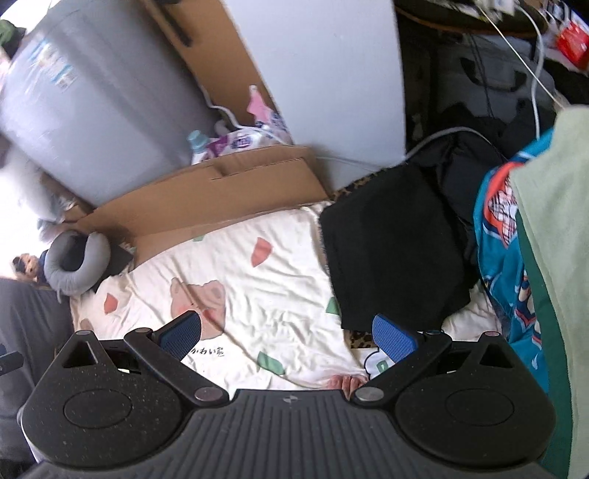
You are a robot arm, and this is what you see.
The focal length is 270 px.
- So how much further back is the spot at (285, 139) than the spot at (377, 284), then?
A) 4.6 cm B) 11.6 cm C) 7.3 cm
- B
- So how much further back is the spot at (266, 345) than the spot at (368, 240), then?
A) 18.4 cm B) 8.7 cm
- B
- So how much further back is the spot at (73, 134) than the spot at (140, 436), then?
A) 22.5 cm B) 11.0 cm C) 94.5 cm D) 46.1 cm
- D
